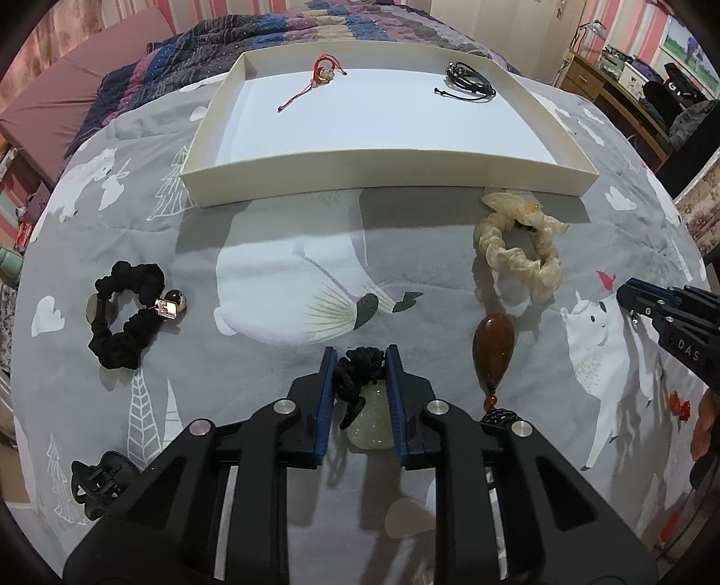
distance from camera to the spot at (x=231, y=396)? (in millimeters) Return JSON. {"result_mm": 119}
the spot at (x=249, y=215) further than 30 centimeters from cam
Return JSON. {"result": false}
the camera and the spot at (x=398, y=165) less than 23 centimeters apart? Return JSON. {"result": true}
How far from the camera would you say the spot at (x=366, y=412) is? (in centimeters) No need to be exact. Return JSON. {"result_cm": 11}
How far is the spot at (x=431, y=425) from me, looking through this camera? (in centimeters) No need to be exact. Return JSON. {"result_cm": 7}
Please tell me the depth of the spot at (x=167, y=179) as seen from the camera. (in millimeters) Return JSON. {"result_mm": 174}
